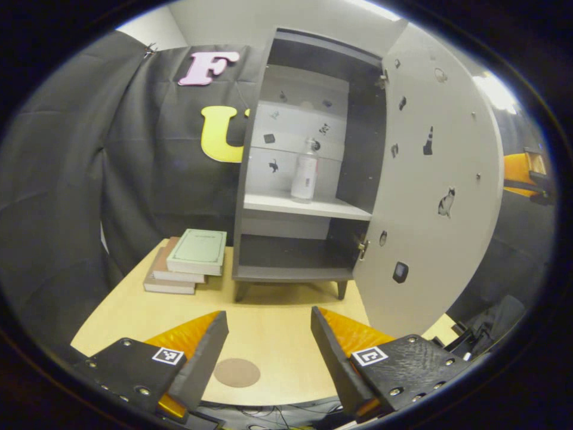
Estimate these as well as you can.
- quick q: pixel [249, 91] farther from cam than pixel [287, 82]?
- Yes
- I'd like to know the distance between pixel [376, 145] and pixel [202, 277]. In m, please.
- Best guess: 0.722 m.
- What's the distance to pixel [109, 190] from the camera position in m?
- Estimated at 0.646 m.
